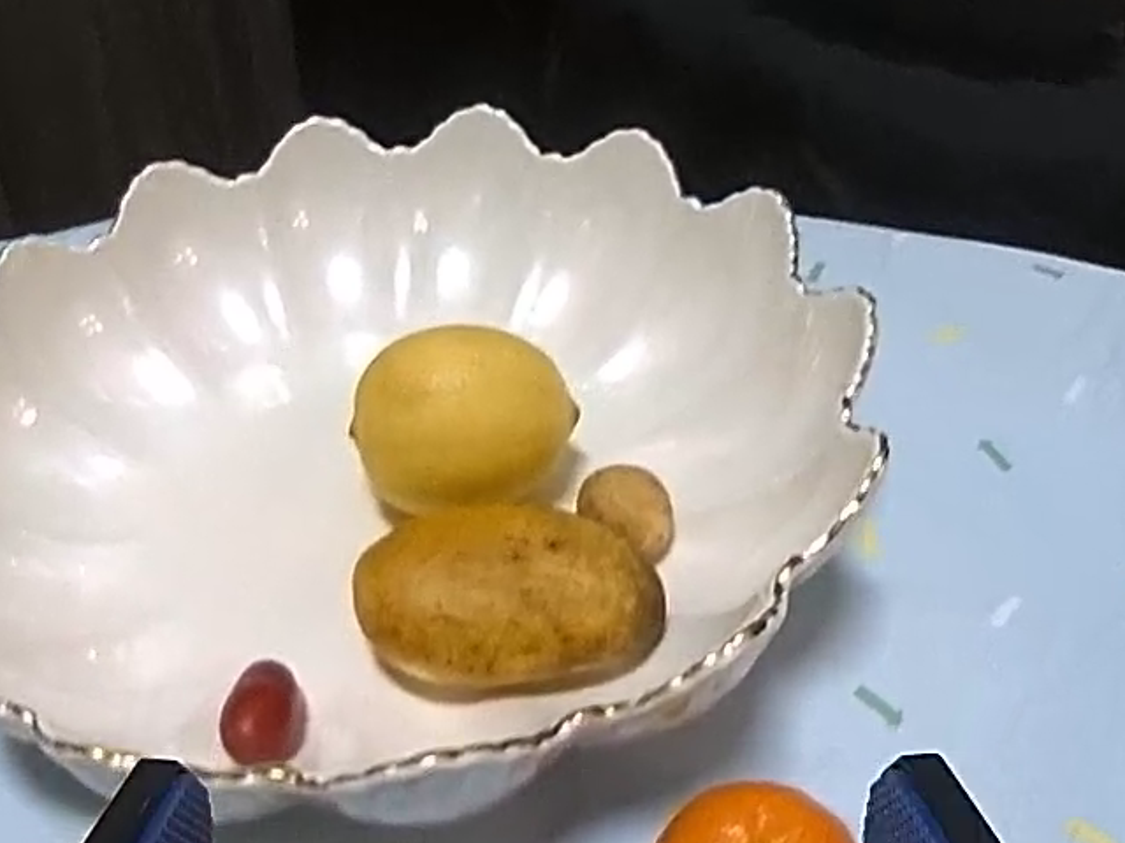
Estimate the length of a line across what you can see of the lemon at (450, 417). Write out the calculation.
Physical span ~ 6.3 cm
Opposite edges: (350, 432), (574, 400)
Span in pixels = sqrt((574 - 350)**2 + (432 - 400)**2) = 226 px
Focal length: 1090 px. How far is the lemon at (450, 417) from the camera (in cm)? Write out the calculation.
Depth = focal length * physical span / span in pixels = 1090 * 6.3 / 226 = 30.4 cm
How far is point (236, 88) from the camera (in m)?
0.708
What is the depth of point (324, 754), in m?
0.252
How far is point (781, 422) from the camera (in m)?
0.299
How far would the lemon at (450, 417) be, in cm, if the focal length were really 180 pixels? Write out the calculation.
Depth = focal length * physical span / span in pixels = 180 * 6.3 / 226 = 5.0 cm
